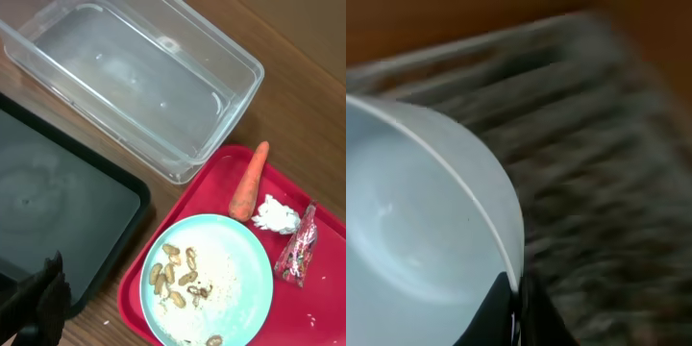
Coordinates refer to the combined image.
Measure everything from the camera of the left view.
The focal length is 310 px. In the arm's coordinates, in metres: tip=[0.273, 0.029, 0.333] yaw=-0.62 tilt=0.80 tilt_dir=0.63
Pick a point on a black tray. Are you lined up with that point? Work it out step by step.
Black tray: at (16, 196)
Going straight down, the gripper lands at: (135, 270)
Error right in the picture: about -0.154 m
Error up in the picture: about 0.087 m
Picture right, in the arm's axes = (cos(yaw), sin(yaw)) = (cos(-0.62), sin(-0.62)) = (0.814, -0.581)
Picture up, in the arm's axes = (-sin(yaw), cos(yaw)) = (0.581, 0.814)
Move = error right * picture right + error up * picture up = -0.154 * (0.814, -0.581) + 0.087 * (0.581, 0.814) = (-0.075, 0.160) m
Goal = tip + move = (0.273, 0.029) + (-0.075, 0.160) = (0.198, 0.189) m
Length of the move = sqrt((-0.075)^2 + 0.160^2) = 0.177 m
Lined up (within 0.02 m)? 0.177 >= 0.02, so no
